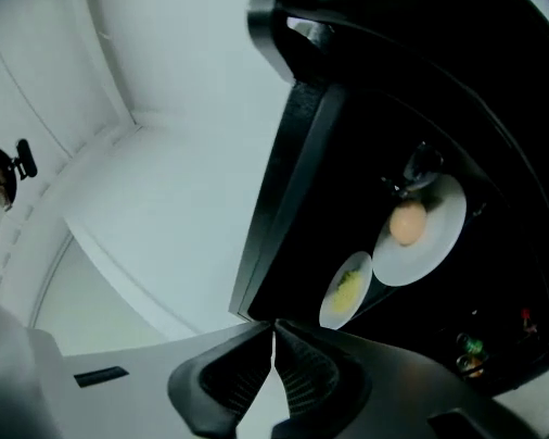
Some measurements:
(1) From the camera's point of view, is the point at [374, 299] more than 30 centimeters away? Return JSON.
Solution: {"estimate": false}
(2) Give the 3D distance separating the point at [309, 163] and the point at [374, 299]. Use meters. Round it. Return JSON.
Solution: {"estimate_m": 0.20}
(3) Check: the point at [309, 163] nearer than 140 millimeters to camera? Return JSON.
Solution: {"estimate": true}
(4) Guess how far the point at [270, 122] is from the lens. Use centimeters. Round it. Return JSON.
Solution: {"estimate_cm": 77}
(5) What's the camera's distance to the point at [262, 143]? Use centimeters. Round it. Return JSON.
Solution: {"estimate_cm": 88}
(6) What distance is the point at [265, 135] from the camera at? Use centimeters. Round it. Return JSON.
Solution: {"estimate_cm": 84}
